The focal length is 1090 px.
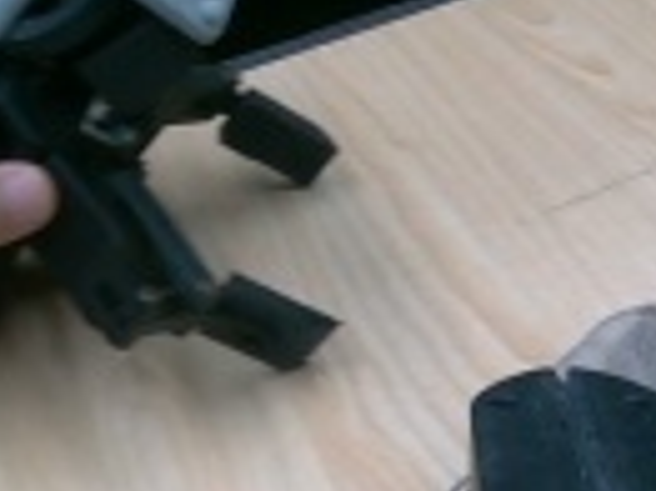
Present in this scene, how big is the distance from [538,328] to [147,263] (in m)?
0.13

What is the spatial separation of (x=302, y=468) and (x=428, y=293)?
3.20 inches

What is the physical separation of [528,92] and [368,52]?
0.259ft

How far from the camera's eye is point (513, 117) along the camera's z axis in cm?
44.2

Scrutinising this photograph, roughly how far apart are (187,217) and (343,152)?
0.07m

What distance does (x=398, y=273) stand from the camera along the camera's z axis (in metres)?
0.39

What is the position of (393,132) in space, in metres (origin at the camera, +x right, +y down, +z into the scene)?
(0.028, -0.045, 0.448)

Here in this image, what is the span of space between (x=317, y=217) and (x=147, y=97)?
0.324ft

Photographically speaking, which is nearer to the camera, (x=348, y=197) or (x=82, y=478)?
(x=82, y=478)

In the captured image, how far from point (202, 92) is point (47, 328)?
0.10 meters

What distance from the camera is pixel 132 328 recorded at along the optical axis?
1.043ft

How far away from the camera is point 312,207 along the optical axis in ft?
1.39

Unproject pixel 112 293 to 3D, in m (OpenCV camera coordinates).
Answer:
(-0.061, 0.015, 0.324)

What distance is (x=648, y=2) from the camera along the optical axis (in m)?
0.49

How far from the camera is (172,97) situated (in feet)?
1.32

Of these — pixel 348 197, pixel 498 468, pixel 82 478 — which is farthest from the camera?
pixel 348 197

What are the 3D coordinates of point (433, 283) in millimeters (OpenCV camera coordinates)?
(37, 13, 380)

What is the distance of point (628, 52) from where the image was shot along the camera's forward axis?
18.20 inches

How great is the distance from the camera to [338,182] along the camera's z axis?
0.43 m

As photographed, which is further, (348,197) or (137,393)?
(348,197)

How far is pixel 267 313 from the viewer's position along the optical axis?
1.108 ft

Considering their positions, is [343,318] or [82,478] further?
[343,318]

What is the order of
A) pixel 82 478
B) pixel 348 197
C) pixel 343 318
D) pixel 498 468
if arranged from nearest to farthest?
1. pixel 498 468
2. pixel 82 478
3. pixel 343 318
4. pixel 348 197
